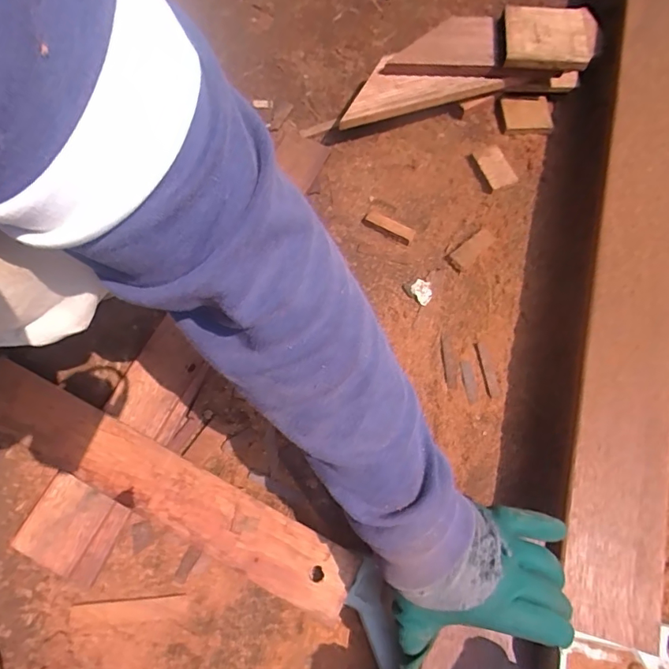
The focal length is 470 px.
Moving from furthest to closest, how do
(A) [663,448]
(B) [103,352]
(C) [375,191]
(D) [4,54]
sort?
(C) [375,191] → (B) [103,352] → (A) [663,448] → (D) [4,54]

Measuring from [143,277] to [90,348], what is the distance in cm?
39.0

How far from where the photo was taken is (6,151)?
14.3 centimetres

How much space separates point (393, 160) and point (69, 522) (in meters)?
0.571

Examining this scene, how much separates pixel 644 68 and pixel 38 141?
0.727 m

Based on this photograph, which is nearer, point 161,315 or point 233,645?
point 233,645

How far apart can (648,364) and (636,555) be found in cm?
17.9

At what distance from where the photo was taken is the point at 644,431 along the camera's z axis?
0.444 m

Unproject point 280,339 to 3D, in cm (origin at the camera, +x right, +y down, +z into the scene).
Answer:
(-2.8, 0.3, 24.4)

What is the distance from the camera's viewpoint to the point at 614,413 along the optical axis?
1.474ft

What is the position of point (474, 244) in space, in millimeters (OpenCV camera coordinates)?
(177, -113, 593)

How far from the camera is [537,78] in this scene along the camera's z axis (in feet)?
2.091

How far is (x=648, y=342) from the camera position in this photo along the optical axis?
18.73 inches

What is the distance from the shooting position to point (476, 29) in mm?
625

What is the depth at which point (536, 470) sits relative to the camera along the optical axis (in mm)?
507

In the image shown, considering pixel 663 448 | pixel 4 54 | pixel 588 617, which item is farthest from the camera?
pixel 663 448

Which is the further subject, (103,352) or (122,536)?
(103,352)

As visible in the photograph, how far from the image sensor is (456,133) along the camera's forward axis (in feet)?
2.197

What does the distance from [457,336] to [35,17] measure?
1.626 feet

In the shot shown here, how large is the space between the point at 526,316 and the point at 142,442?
0.457 meters

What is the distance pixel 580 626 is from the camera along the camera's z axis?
1.284 ft

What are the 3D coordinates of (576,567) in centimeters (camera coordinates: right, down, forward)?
(20.9, 20.1, 40.5)

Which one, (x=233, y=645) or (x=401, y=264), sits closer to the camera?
(x=233, y=645)
